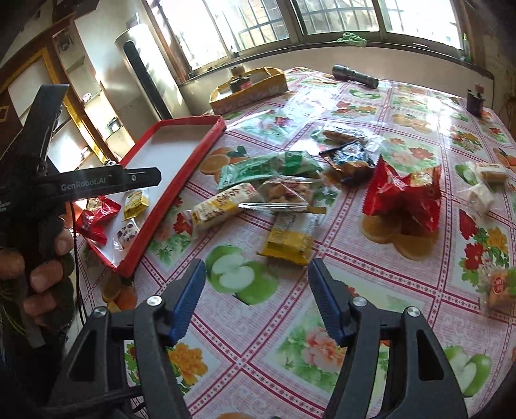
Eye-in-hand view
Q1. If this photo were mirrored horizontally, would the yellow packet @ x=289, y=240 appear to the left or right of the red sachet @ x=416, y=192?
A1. right

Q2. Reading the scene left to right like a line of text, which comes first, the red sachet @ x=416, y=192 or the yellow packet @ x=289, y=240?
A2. the yellow packet

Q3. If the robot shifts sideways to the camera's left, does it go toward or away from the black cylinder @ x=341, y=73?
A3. away from

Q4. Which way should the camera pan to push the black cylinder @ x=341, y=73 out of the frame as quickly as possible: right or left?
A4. left

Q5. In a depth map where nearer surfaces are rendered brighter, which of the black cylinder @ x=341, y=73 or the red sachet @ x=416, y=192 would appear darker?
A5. the black cylinder

